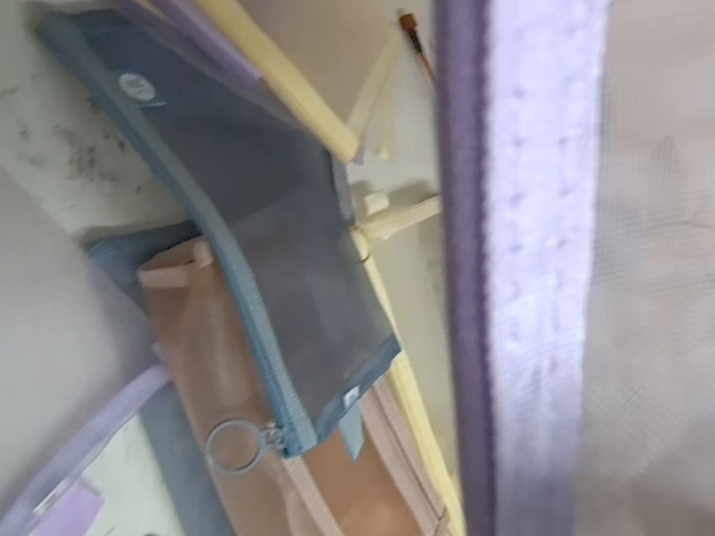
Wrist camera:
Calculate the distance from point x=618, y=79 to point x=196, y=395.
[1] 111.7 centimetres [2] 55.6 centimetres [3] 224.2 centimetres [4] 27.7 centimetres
4
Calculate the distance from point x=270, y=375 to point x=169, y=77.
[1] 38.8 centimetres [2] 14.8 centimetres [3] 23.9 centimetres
2
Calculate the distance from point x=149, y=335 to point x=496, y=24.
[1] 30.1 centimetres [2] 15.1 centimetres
1
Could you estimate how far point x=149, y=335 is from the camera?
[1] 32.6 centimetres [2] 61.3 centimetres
1
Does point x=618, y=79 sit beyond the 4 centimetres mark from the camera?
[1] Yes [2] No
1
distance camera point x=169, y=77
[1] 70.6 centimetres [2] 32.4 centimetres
2
